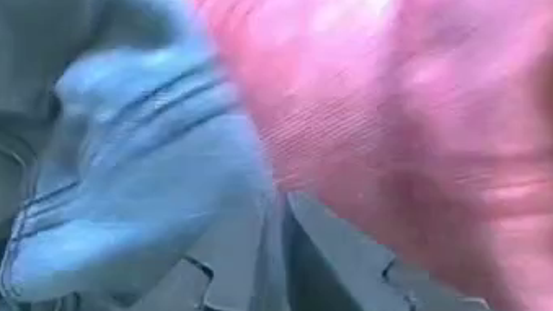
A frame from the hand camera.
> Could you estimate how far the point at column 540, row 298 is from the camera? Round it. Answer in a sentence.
The camera is separated from the point at column 540, row 298 by 5 in.
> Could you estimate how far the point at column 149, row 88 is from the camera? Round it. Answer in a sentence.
The camera is separated from the point at column 149, row 88 by 6 in.
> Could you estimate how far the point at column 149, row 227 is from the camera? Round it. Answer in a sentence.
The camera is separated from the point at column 149, row 227 by 6 in.
